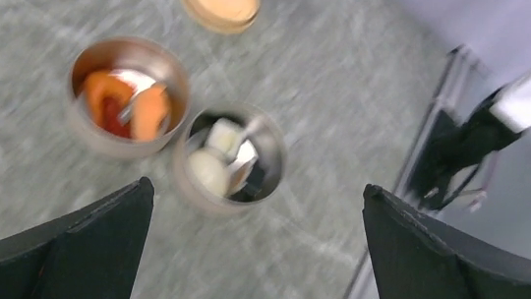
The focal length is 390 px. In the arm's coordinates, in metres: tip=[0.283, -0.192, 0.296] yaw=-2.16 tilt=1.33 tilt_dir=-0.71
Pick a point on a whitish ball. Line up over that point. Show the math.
Whitish ball: at (206, 171)
Where the gripper would land: (139, 267)
Offset right in the image ≈ 0.047 m
Offset up in the image ≈ 0.094 m
Image right, in the arm's axes = (cos(yaw), sin(yaw)) = (cos(-2.16), sin(-2.16)) = (-0.556, -0.831)
Image up, in the arm's axes = (-sin(yaw), cos(yaw)) = (0.831, -0.556)
Move = offset right × image right + offset up × image up = 0.047 × (-0.556, -0.831) + 0.094 × (0.831, -0.556) = (0.052, -0.091) m
Target = tip + move = (0.283, -0.192) + (0.052, -0.091) = (0.335, -0.283) m
Length of the move = √(0.052² + (-0.091)²) = 0.105 m
Lined up before the move (within 0.02 m)? 0.105 ≥ 0.02, so no
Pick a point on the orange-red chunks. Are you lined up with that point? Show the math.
Orange-red chunks: at (150, 111)
Where the gripper would land: (139, 267)
Offset right in the image ≈ -0.016 m, after correcting for the viewing angle (in raw pixels, the point is right of the landing spot)
Offset up in the image ≈ 0.154 m
Image right, in the arm's axes = (cos(yaw), sin(yaw)) = (cos(-2.16), sin(-2.16)) = (-0.556, -0.831)
Image up, in the arm's axes = (-sin(yaw), cos(yaw)) = (0.831, -0.556)
Move = offset right × image right + offset up × image up = -0.016 × (-0.556, -0.831) + 0.154 × (0.831, -0.556) = (0.137, -0.072) m
Target = tip + move = (0.283, -0.192) + (0.137, -0.072) = (0.420, -0.264) m
Length of the move = √(0.137² + (-0.072)²) = 0.155 m
Lined up (within 0.02 m)? 0.155 ≥ 0.02, so no
